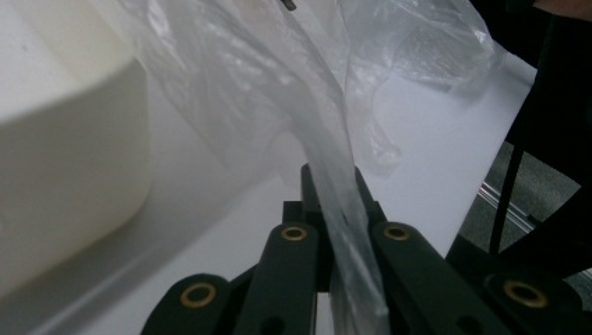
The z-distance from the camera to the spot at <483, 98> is 31.0 centimeters.
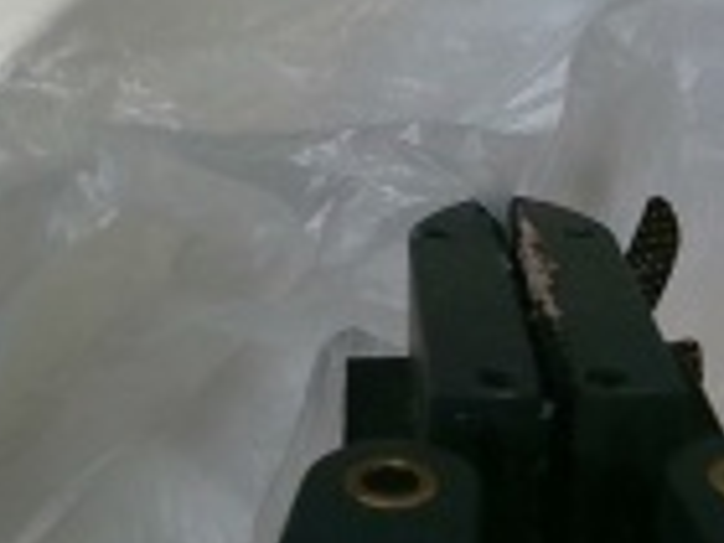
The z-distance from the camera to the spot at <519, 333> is 8.8 centimeters.
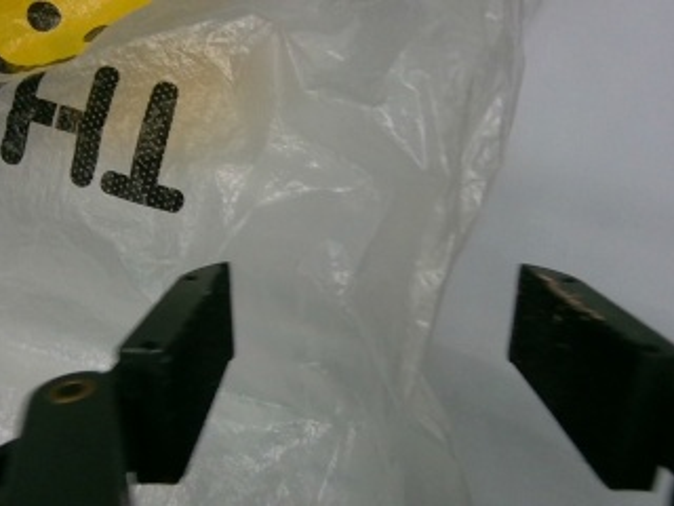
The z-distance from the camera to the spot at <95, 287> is 13.8 centimeters.
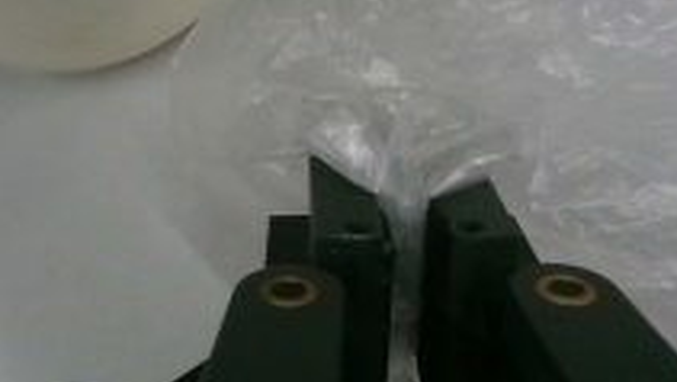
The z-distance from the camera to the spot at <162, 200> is 11.6 centimeters.
